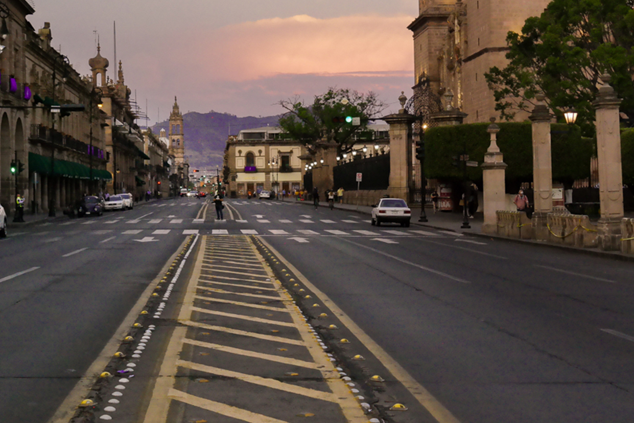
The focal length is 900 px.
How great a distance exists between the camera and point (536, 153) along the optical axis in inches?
1388

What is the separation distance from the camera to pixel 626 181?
51573 millimetres

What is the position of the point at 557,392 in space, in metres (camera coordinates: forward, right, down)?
(8.05, 2.04, 1.54)

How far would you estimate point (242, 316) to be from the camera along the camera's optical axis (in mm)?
12212

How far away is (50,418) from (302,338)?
424 cm

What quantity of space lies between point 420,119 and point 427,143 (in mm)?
3278

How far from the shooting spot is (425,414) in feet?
23.3

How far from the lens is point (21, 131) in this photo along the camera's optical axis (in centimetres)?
6267

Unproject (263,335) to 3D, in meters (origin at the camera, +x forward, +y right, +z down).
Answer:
(10.65, -0.64, 1.45)

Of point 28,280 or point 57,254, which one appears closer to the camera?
point 28,280

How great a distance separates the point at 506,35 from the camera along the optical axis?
6830 centimetres

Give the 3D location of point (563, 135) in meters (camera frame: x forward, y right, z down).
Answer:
(54.22, 14.32, -4.48)

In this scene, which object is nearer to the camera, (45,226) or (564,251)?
(564,251)

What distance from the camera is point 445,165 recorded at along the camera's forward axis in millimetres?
56730

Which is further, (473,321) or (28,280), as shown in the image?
(28,280)

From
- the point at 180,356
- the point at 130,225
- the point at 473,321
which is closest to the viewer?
the point at 180,356

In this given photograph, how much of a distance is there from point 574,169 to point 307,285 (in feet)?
134

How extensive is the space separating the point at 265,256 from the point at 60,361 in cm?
1516

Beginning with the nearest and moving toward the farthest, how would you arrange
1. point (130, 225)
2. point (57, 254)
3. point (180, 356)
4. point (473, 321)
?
1. point (180, 356)
2. point (473, 321)
3. point (57, 254)
4. point (130, 225)

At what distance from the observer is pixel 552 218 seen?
32531 mm

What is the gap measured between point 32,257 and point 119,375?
16788 millimetres

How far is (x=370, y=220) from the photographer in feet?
180

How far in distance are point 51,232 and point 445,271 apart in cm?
2326
